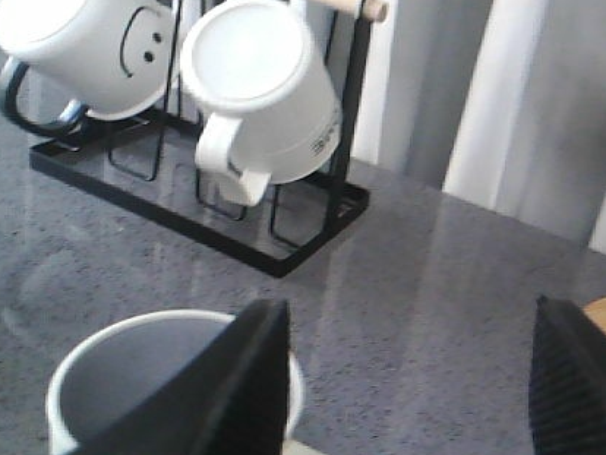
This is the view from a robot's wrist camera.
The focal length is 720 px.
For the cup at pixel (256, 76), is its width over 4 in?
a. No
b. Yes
a
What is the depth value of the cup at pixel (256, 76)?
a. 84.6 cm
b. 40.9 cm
b
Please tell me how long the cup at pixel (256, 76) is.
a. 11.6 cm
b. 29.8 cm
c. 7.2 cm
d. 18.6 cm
a
